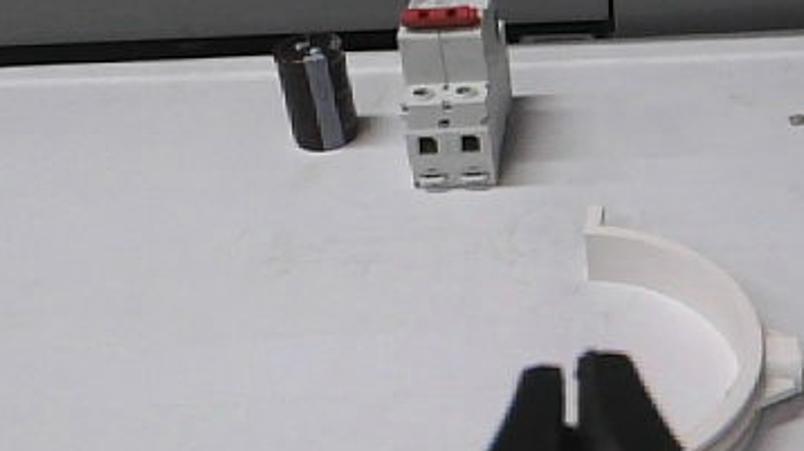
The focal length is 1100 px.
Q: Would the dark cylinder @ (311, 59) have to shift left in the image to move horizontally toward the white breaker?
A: no
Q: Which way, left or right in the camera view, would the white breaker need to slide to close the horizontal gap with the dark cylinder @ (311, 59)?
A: left
